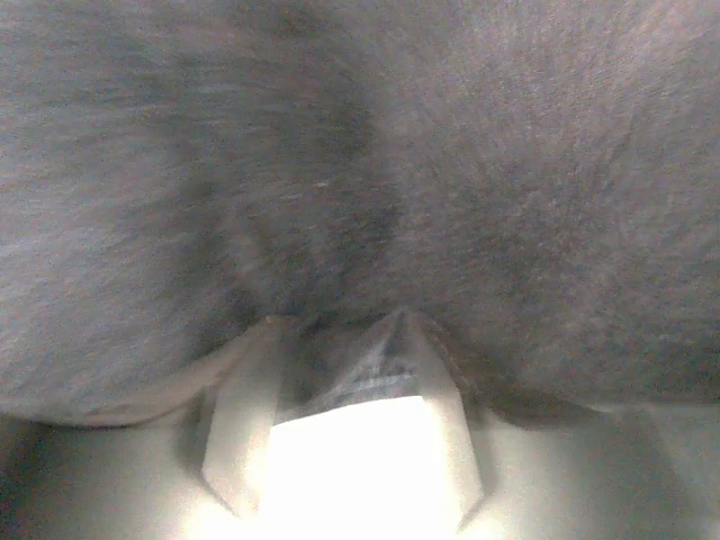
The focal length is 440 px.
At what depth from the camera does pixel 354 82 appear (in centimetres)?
17.4

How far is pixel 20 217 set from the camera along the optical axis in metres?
0.13

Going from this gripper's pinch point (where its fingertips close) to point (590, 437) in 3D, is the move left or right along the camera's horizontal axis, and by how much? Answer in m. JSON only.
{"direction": "right", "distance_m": 0.022}

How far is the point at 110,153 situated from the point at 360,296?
0.09m

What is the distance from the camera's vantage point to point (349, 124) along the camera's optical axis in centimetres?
17.3

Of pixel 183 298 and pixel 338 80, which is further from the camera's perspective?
pixel 338 80

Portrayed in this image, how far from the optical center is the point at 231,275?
0.497 feet

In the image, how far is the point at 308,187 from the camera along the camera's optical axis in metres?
0.16

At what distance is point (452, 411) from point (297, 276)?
10.4 cm

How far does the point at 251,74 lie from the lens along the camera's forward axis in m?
0.16

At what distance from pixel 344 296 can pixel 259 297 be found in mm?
31

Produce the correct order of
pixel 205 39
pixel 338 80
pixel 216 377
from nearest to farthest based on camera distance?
1. pixel 216 377
2. pixel 205 39
3. pixel 338 80

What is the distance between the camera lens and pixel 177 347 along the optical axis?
0.14 m

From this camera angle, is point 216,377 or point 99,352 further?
point 99,352

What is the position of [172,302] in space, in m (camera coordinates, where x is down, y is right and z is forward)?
(0.008, -0.062, 0.142)

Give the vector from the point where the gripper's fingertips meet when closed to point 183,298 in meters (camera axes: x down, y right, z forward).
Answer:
(-0.009, -0.053, -0.006)

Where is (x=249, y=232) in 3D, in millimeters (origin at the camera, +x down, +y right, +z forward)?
(-16, -40, 155)

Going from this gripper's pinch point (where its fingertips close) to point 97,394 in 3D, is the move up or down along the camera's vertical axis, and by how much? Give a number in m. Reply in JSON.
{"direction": "down", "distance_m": 0.019}

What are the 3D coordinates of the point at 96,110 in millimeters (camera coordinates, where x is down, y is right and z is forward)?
(-52, -83, 136)

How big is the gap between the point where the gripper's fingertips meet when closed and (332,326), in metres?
0.008

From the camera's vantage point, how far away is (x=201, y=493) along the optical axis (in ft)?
0.20

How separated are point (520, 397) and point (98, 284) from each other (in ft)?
0.41

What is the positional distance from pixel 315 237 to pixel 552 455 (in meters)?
0.14

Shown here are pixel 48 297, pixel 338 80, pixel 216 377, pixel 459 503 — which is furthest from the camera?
pixel 338 80

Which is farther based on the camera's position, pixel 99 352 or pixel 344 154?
pixel 344 154

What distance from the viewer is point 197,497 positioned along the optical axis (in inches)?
2.44
